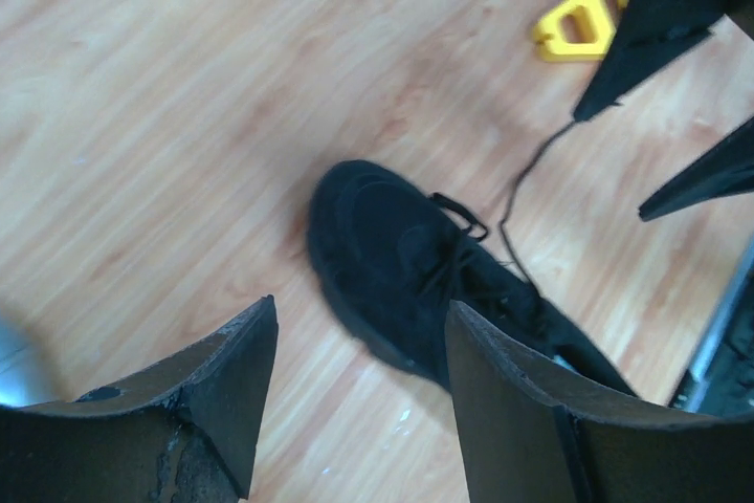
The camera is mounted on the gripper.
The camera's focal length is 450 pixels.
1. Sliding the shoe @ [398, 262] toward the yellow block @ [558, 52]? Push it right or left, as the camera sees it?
right
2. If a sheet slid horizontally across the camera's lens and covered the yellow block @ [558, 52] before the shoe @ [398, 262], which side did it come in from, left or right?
right
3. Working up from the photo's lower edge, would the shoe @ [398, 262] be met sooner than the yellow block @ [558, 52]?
yes
